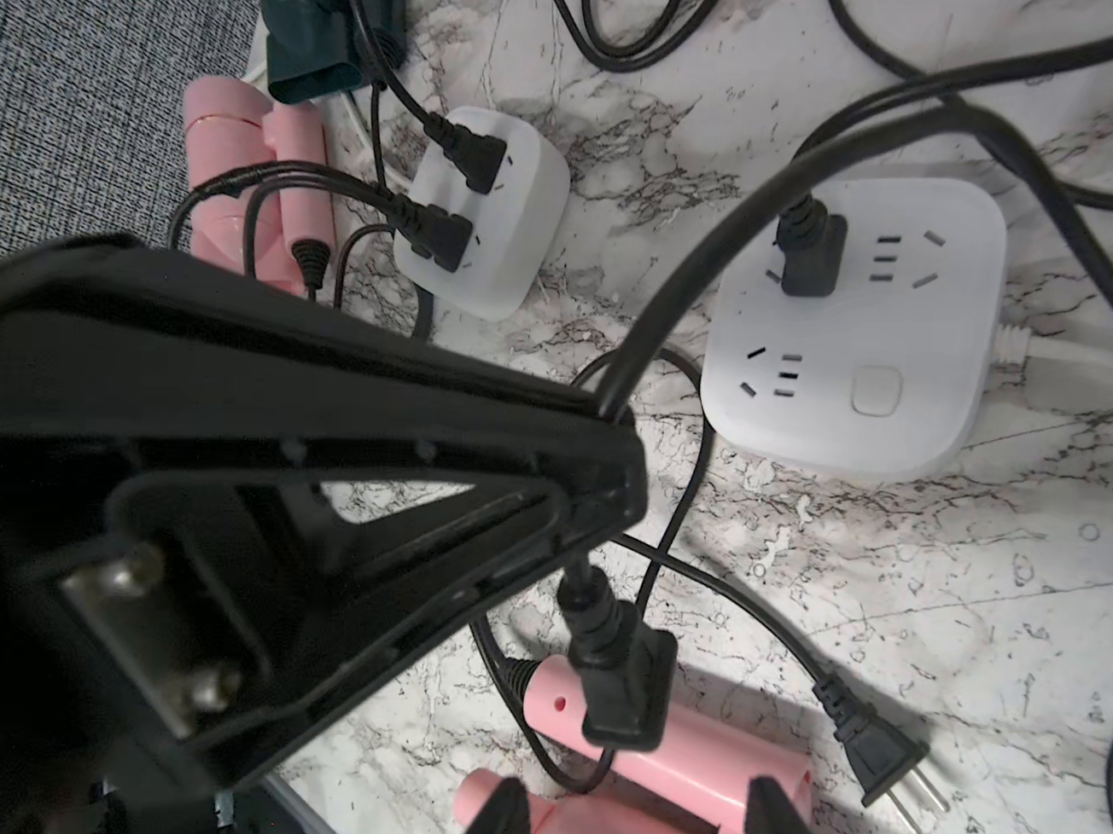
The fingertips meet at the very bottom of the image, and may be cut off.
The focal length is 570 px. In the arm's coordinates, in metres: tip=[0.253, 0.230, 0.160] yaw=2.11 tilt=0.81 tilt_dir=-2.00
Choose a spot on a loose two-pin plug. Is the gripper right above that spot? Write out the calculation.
Loose two-pin plug: at (874, 756)
Going straight down, the gripper lands at: (830, 700)
Gap right in the image ≈ 0.014 m
Gap up in the image ≈ -0.017 m
Image right, in the arm's axes = (cos(yaw), sin(yaw)) = (cos(2.11), sin(2.11)) = (-0.513, 0.858)
Image up, in the arm's axes = (-sin(yaw), cos(yaw)) = (-0.858, -0.513)
Move = gap right * image right + gap up * image up = 0.014 * (-0.513, 0.858) + (-0.017) * (-0.858, -0.513) = (0.007, 0.021) m
Target = tip + move = (0.253, 0.230) + (0.007, 0.021) = (0.260, 0.251) m
Length of the move = sqrt(0.007^2 + 0.021^2) = 0.022 m
Lined up (within 0.02 m)? 0.022 >= 0.02, so no
